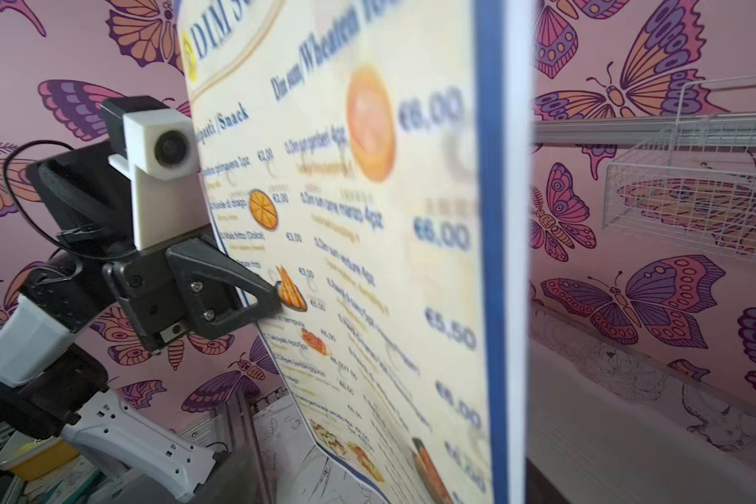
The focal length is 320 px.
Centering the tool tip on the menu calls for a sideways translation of 0.033 metres to the left.
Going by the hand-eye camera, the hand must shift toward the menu up.
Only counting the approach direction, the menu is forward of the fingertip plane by 0.057 metres.
